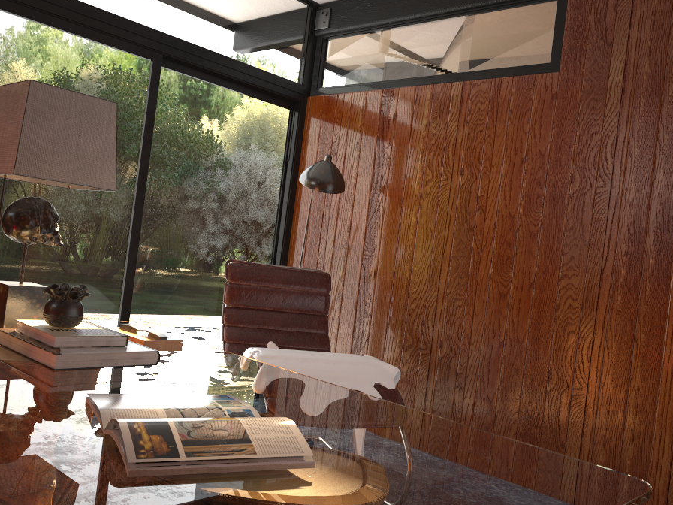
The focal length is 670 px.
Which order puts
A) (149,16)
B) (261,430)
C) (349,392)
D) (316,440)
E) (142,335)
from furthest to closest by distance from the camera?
(149,16), (142,335), (349,392), (316,440), (261,430)

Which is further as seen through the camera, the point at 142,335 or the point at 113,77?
the point at 113,77

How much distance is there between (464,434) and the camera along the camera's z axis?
143 cm

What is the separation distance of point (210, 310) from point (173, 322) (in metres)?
0.26

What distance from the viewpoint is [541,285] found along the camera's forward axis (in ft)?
10.3

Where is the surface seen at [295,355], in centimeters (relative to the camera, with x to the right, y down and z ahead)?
(-17, 43, 275)

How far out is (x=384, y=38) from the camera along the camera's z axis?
3.95m

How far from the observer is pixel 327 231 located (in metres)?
4.08

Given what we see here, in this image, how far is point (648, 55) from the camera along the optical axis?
9.50 feet

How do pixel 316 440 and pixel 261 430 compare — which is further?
pixel 316 440

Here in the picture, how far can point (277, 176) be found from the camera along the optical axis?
4.26 meters

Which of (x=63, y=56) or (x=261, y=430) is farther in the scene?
(x=63, y=56)

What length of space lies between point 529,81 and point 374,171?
3.34 ft

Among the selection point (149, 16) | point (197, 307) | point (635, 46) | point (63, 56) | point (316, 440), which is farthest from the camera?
point (197, 307)

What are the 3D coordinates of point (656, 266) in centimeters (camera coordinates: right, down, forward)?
(134, 6, 281)

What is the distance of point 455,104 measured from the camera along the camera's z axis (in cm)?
354

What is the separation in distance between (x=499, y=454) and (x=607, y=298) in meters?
1.85

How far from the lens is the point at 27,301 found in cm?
199

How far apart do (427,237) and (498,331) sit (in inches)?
25.3

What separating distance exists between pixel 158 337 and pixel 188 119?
2.05m

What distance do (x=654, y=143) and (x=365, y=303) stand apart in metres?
1.73

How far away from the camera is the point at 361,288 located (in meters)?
3.87

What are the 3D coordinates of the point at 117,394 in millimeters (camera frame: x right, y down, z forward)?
(-440, 284, 1336)
